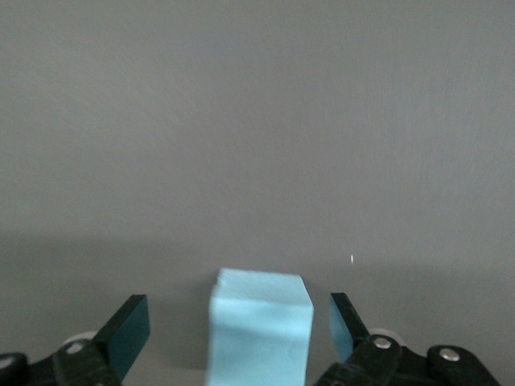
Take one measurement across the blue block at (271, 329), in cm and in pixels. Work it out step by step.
Actual size ≈ 5.4 cm
Opposite edges: (209, 326), (310, 331)
Apparent size = sqrt((310 - 209)^2 + (331 - 326)^2) = 101 px
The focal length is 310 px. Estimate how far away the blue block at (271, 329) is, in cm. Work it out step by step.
Depth = focal length * actual size / apparent size = 310 * 5.4 / 101 = 16.6 cm
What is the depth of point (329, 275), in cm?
21.3
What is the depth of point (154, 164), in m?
0.215
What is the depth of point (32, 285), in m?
0.219
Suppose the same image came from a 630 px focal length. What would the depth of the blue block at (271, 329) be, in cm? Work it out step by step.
Depth = focal length * actual size / apparent size = 630 * 5.4 / 101 = 33.7 cm
